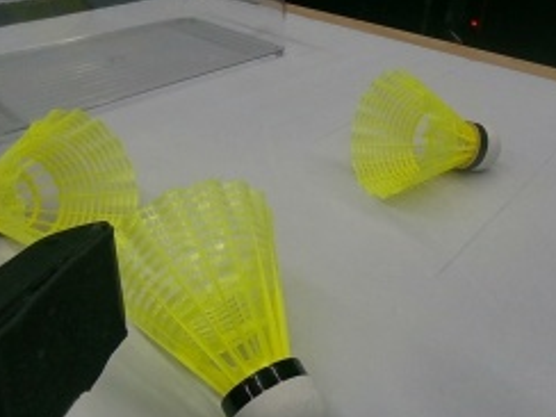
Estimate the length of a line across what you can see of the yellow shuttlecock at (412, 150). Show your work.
Physical size ≈ 5.7 cm
Edge pixels: (379, 196), (446, 104)
Size in the image = √((446 - 379)² + (196 - 104)²) = 114 px
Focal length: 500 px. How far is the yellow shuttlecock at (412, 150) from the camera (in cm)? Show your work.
Depth = focal length × physical size / size in the image = 500 × 5.7 / 114 = 25.0 cm
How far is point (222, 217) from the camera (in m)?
0.15
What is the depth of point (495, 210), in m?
0.26
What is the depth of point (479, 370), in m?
0.17
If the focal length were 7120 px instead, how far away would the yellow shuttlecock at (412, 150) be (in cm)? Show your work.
Depth = focal length × physical size / size in the image = 7120 × 5.7 / 114 = 356.0 cm
